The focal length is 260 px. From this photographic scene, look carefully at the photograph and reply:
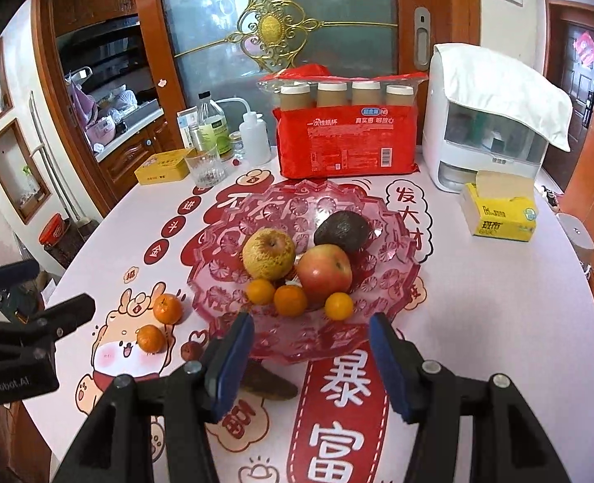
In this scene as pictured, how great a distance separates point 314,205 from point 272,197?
0.07 m

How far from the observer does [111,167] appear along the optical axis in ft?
3.75

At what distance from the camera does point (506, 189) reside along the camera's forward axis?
317 millimetres

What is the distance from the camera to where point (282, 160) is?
1.628 feet

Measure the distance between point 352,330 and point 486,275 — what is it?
0.793 feet

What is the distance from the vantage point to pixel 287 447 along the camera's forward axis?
7.75 inches

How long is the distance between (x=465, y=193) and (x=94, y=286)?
743mm

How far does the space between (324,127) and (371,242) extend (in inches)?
9.37

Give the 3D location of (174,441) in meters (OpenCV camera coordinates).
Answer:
(-0.032, 0.050, 0.043)

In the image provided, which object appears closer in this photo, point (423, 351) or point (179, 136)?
point (423, 351)

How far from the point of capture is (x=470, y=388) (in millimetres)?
60

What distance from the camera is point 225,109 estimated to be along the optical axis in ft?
1.93

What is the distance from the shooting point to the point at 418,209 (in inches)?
16.36

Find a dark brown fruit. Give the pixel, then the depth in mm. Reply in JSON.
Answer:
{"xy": [265, 382], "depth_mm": 218}

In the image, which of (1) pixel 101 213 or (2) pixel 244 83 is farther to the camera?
(1) pixel 101 213

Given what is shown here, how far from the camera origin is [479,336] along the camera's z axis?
243 millimetres

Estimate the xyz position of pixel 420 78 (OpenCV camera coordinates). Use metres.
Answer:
(0.231, -0.319, 0.371)

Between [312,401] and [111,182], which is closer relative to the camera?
[312,401]

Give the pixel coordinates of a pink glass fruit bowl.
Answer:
[393, 280]
